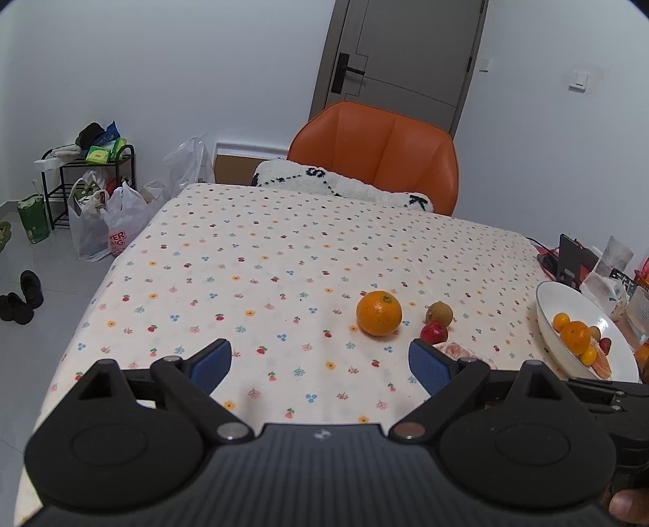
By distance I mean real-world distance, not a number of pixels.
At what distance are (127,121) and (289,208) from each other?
62.14 inches

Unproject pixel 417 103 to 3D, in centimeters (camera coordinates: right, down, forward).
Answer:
(54.5, -96.3, 148.8)

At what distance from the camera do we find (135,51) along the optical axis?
1.073m

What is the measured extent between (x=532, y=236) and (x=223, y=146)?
5.263 feet

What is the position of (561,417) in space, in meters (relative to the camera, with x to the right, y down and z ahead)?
(0.059, 0.037, 0.051)

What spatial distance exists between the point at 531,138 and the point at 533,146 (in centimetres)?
4.6

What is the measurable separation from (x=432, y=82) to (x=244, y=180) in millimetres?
1226

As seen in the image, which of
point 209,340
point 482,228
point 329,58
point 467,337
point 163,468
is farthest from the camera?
point 329,58

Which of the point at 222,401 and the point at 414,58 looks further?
the point at 414,58

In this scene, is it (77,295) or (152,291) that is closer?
(152,291)

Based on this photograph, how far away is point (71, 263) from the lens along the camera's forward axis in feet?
4.019

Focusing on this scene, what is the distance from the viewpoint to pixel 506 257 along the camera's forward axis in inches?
18.07

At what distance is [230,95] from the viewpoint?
135.9 cm

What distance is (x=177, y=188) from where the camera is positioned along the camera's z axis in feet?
4.504

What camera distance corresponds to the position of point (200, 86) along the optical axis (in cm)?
129.4

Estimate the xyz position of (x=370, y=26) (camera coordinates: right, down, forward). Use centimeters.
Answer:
(25.8, -130.2, 120.0)

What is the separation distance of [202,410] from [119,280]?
0.233 m

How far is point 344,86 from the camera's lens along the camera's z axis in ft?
4.595

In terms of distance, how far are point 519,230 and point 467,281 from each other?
102.5cm

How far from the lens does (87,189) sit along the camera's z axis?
3.939ft

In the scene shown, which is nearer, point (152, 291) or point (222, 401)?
point (222, 401)

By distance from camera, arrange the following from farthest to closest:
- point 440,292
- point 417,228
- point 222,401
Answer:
point 417,228, point 440,292, point 222,401

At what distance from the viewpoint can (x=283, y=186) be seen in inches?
28.79
